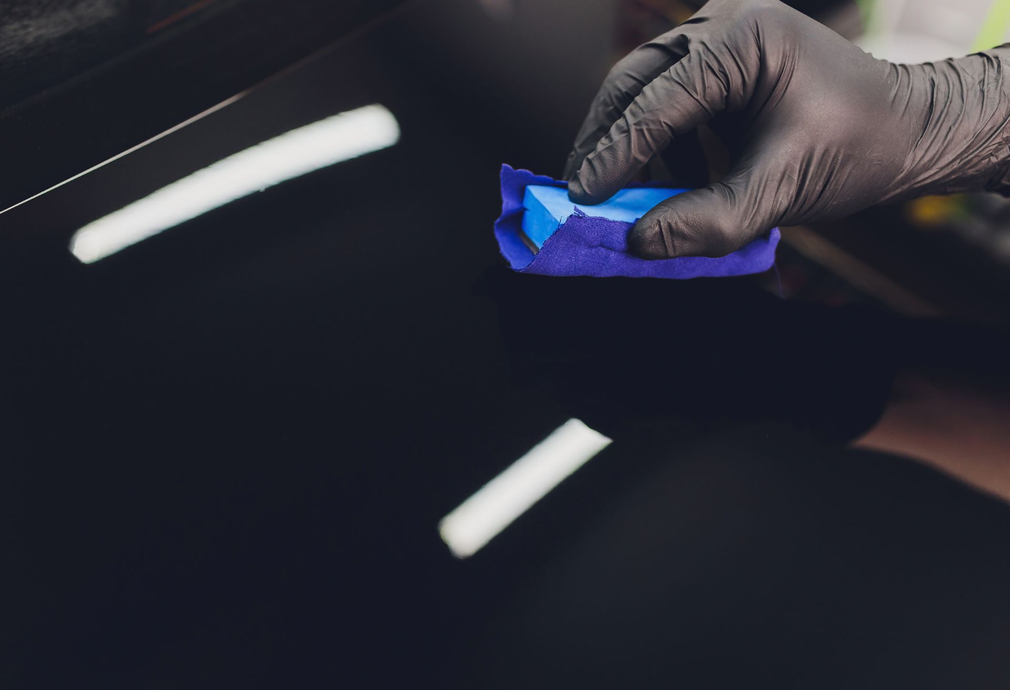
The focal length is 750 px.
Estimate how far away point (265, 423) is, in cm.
25.4
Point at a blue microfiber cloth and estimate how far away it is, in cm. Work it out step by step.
Position in the image: (600, 236)
Opposite edges: (499, 217), (771, 263)
Apparent size = √((771 − 499)² + (263 − 217)²) = 276 px
True size ≈ 11.0 cm
Depth = focal length × true size ÷ apparent size = 750 × 11.0 ÷ 276 = 29.9 cm
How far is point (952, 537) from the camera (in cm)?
25.7
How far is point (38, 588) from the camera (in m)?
0.224
